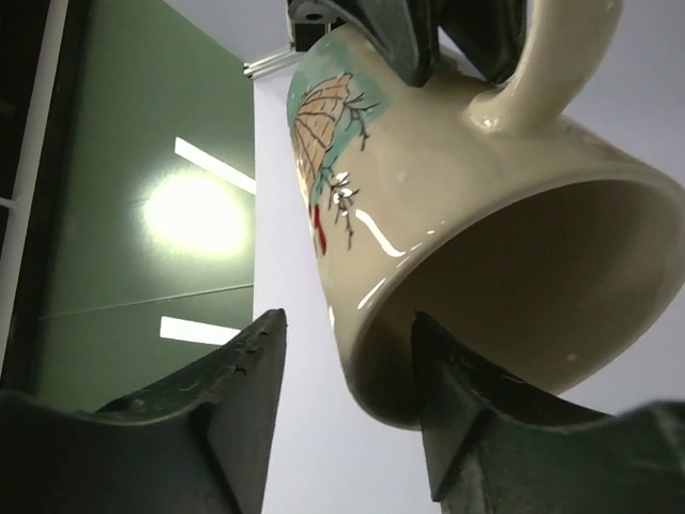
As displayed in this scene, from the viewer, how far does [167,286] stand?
3.697 feet

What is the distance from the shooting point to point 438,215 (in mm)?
90

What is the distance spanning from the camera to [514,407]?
73 mm

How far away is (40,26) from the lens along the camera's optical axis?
1.373 metres

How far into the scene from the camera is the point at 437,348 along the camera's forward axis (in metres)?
0.108

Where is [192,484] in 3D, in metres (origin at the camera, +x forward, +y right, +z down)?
(0.063, -0.021, 0.031)

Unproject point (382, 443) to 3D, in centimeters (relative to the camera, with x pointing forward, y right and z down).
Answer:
(64.6, 5.7, 26.5)

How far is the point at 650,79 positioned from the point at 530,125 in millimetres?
718

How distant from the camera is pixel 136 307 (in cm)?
115.8

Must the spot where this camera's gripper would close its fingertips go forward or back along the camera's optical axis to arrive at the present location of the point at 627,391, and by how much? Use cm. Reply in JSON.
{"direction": "forward", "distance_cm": 43.2}

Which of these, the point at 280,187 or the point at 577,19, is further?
the point at 280,187

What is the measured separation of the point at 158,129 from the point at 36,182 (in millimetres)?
393

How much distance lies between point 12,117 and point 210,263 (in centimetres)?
79.9

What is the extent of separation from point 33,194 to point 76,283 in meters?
0.290

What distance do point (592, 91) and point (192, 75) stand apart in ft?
3.211

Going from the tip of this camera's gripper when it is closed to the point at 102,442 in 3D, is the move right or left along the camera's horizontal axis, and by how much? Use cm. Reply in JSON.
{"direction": "left", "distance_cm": 2.5}

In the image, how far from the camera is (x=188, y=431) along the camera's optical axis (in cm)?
6.2

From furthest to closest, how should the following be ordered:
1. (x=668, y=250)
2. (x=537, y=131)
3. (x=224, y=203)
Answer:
(x=224, y=203)
(x=668, y=250)
(x=537, y=131)

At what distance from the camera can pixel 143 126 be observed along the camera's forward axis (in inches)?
50.12

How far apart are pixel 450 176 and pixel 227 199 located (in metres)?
1.050

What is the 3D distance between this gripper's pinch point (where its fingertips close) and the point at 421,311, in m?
0.025

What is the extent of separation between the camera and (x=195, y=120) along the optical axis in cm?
119.2

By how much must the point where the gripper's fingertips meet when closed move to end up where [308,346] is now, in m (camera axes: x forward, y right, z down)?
(0.588, -0.055, 0.123)

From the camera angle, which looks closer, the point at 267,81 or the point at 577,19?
the point at 577,19

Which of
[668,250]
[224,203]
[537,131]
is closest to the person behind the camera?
[537,131]

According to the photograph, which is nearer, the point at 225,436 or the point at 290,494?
the point at 225,436

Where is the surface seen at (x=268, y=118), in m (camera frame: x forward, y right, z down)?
(0.885, -0.142, -0.265)
